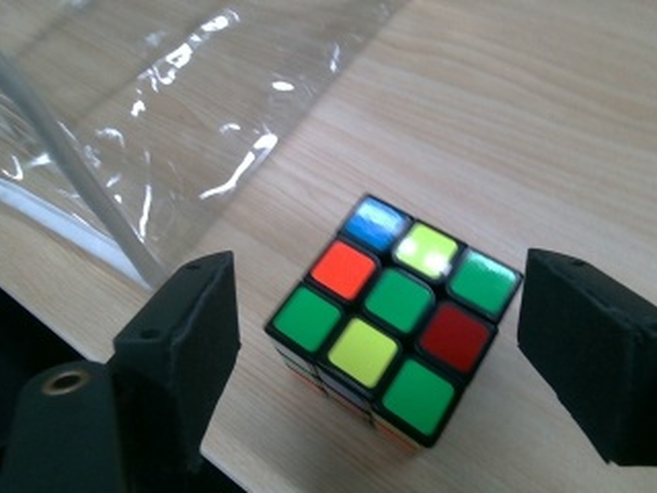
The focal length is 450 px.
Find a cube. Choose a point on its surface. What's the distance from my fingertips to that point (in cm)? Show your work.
Where the fingertips would meet: pixel (375, 272), depth ≈ 11.2 cm
Cube: pixel (380, 327), depth ≈ 13.1 cm
Ahead = object depth - fingertip depth = 13.1 - 11.2 = 1.9 cm
Right of the fingertips ≈ 0.3 cm
Down from the fingertips ≈ 1.7 cm
Straight-line distance = √(ahead² + right² + down²) = √(1.9² + 0.3² + 1.7²) = 2.6 cm
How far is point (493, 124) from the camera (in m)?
0.232
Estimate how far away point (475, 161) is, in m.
0.222
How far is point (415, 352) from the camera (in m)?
0.127
